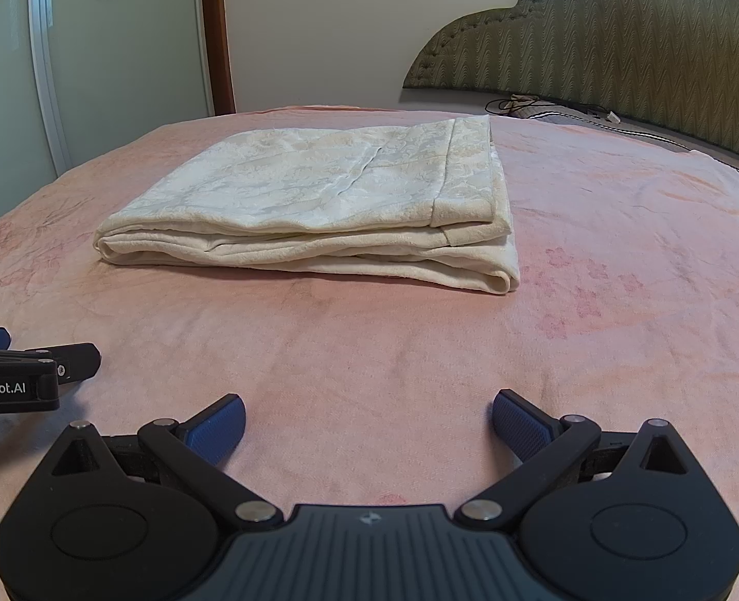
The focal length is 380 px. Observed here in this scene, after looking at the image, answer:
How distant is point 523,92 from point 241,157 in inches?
48.37

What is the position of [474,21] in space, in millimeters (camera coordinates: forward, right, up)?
(1030, 354, 965)

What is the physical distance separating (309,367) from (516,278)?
0.354 feet

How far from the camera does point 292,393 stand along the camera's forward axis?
13.5 centimetres

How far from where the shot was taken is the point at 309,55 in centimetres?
124.4

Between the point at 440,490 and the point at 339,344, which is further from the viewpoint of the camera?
the point at 339,344

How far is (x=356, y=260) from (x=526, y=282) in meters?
0.090

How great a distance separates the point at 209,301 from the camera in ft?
0.586

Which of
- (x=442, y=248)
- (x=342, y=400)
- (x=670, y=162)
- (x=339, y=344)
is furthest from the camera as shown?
(x=670, y=162)

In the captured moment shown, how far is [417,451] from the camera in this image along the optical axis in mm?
115

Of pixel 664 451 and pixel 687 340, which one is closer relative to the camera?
pixel 664 451

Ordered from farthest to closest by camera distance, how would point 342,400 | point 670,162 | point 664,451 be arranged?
1. point 670,162
2. point 342,400
3. point 664,451

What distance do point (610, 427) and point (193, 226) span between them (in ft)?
0.714

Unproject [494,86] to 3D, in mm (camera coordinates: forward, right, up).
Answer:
(1153, 436, 757)

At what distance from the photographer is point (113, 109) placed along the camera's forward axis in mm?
844

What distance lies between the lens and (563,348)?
151mm

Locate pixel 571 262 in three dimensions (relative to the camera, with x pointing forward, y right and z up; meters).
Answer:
(0.208, 0.122, 0.023)

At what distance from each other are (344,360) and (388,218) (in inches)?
2.95

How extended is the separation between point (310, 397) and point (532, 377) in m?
0.085

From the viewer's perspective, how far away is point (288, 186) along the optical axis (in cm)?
24.3

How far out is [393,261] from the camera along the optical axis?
7.53 inches

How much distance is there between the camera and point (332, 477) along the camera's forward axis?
0.108m

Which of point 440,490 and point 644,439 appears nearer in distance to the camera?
point 644,439
